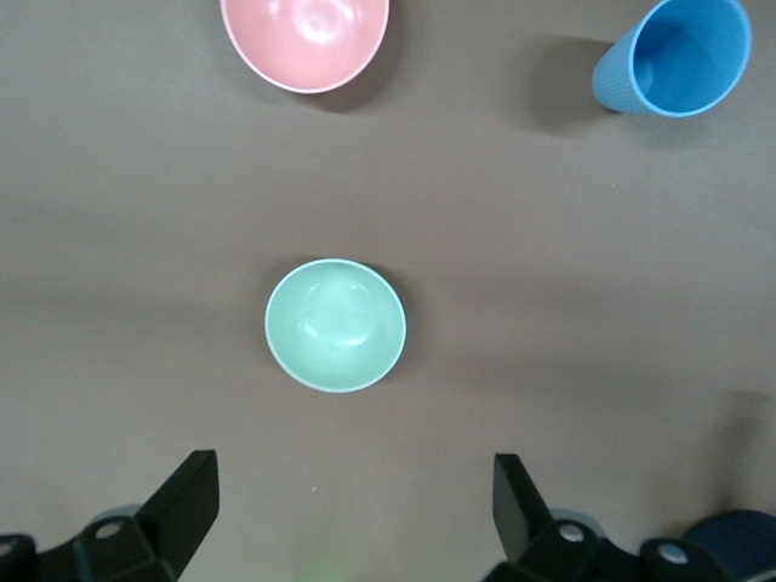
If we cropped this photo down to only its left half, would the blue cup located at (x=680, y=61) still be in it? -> No
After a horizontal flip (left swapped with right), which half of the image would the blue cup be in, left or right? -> Left
